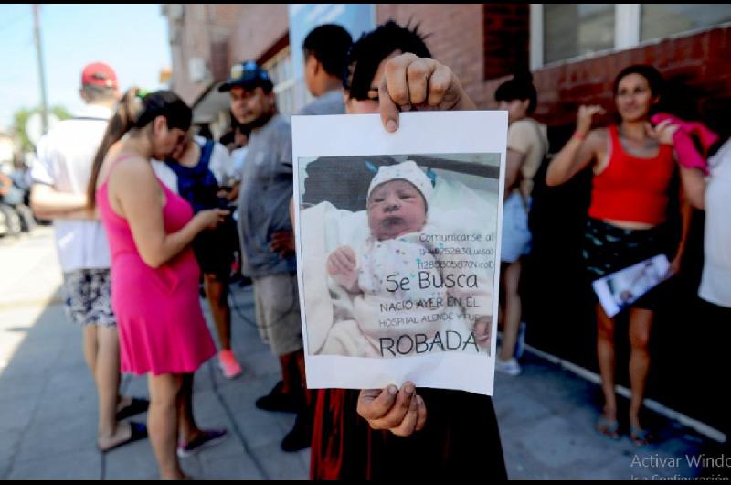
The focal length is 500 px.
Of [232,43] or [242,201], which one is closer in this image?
[242,201]

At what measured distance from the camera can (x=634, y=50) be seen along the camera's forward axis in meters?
2.68

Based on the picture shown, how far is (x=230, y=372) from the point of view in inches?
143

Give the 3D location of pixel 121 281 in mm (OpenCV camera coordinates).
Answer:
(-978, 156, 2020)

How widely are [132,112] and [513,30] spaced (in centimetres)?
275

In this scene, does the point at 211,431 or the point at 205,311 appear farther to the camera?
the point at 205,311

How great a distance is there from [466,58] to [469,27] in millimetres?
214

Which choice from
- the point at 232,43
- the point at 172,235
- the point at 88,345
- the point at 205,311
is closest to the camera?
the point at 172,235

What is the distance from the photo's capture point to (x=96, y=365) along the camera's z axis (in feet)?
9.53

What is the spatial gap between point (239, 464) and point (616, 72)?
9.54 feet

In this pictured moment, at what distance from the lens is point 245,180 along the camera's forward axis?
2.61 meters

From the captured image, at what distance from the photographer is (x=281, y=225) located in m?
2.58

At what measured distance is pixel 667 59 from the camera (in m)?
2.53

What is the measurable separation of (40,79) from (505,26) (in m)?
21.8

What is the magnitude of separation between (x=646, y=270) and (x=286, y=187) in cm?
179

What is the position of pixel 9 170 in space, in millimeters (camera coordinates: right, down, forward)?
(-9017, -1817, 12742)

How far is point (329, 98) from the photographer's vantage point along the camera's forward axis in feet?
7.59

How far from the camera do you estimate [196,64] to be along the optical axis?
1345cm

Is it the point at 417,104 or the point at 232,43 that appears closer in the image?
the point at 417,104

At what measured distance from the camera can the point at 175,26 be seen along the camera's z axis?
1905 centimetres

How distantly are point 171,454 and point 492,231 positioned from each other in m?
1.95

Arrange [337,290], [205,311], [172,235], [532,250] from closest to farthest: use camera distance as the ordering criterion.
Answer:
[337,290], [172,235], [532,250], [205,311]

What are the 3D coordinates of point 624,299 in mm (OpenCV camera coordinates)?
(1243, 274, 2414)
